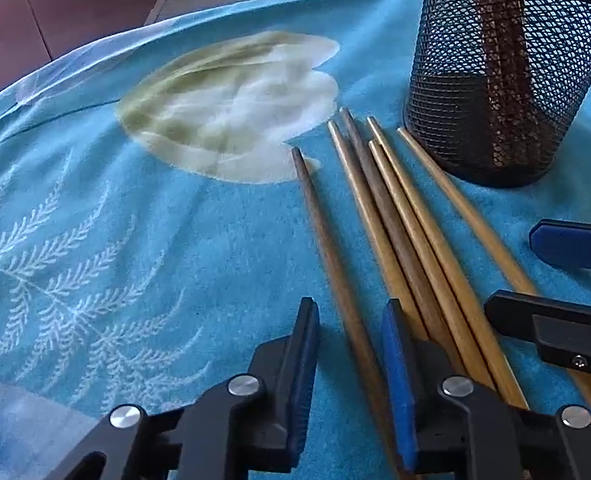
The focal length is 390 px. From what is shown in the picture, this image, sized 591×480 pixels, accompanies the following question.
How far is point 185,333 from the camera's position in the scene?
0.131 meters

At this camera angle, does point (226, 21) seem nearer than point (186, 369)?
No

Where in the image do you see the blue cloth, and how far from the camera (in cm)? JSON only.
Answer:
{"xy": [90, 248], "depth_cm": 15.2}

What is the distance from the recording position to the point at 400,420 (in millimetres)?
77

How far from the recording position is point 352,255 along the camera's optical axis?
0.144 m

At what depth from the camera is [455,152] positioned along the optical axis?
0.505ft

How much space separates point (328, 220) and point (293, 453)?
0.322 feet

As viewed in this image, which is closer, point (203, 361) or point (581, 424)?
point (581, 424)

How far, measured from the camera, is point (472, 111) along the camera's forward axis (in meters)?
0.136

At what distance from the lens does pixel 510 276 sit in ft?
0.428

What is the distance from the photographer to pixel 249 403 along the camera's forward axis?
0.077 m

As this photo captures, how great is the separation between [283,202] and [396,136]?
0.209 ft

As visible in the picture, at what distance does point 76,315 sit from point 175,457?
3.57 inches

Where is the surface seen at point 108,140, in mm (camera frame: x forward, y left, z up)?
(185, 100, 50)

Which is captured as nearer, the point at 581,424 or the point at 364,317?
the point at 581,424

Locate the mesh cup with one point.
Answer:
(514, 70)

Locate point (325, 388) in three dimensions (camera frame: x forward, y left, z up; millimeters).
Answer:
(119, -9, -47)

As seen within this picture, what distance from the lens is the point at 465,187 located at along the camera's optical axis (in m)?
0.157

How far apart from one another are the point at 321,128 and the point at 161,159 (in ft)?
0.253
